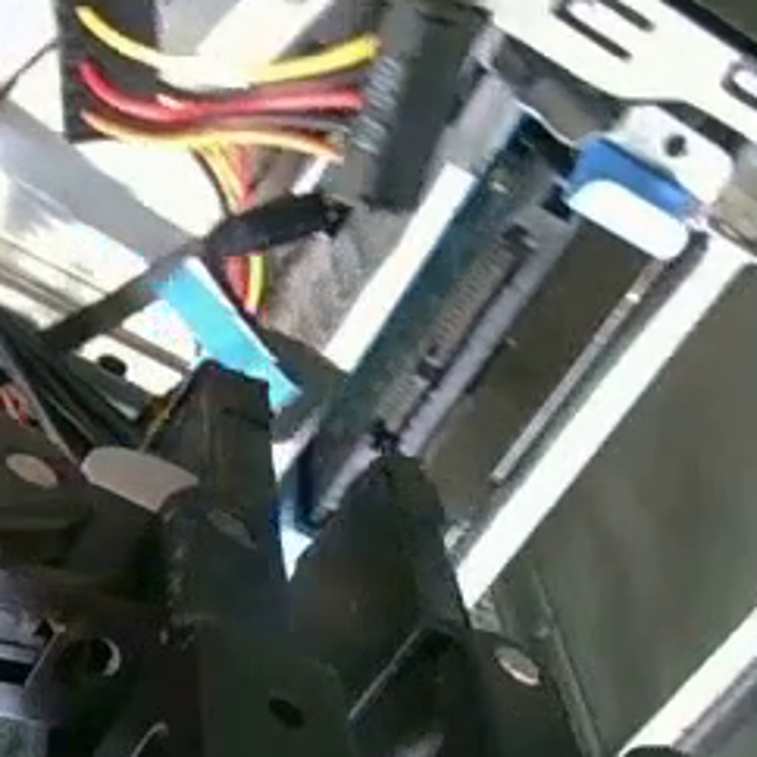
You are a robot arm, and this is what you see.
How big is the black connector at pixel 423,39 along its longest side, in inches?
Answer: Approximately 0.9 in.
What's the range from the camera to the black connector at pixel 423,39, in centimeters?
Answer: That's 14.3 cm.
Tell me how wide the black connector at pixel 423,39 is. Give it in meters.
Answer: The black connector at pixel 423,39: about 0.011 m.
